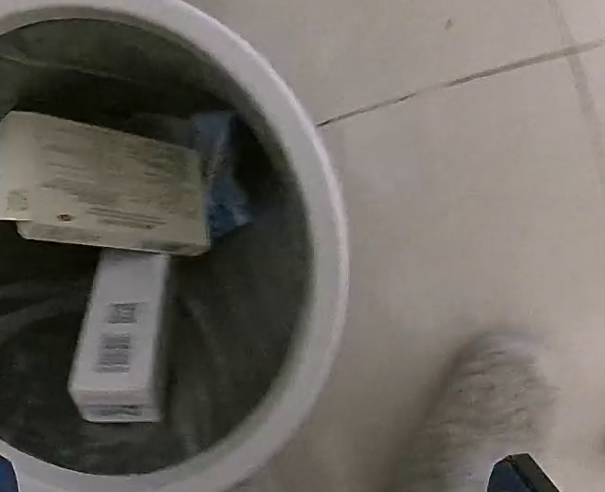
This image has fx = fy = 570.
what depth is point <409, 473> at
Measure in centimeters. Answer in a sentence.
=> The picture puts point <409, 473> at a depth of 48.7 cm.
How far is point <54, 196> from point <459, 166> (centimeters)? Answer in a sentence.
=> The 3D distance between point <54, 196> and point <459, 166> comes to 32.6 cm.
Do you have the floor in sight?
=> yes
